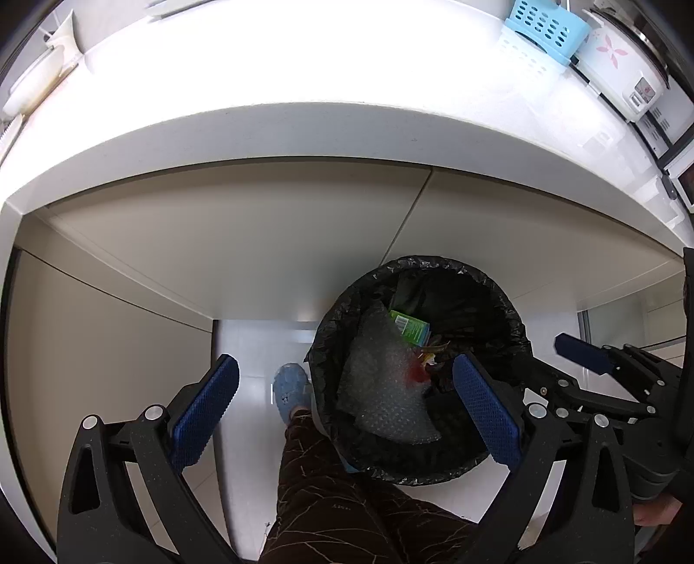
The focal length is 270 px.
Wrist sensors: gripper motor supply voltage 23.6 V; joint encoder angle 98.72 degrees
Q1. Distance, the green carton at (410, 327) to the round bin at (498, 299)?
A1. 17.6 centimeters

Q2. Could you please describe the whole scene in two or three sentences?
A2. The view looks down past a white countertop with plain pale cabinet fronts beneath it, and a few items, including a light blue perforated basket, sit on the counter. On the floor below is a bin with a black liner holding some rubbish, and a person in dark patterned trousers and a blue shoe stands beside it. Black gripper parts with blue pads reach in from the lower part of the view.

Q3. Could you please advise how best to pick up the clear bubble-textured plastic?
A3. Pinch a loose fold of the plastic gently and lift it slowly so that it doesn't snag on the bin liner.

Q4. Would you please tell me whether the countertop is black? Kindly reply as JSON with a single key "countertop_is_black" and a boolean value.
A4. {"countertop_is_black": false}

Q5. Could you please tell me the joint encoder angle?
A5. The joint encoder angle is 98.72 degrees.

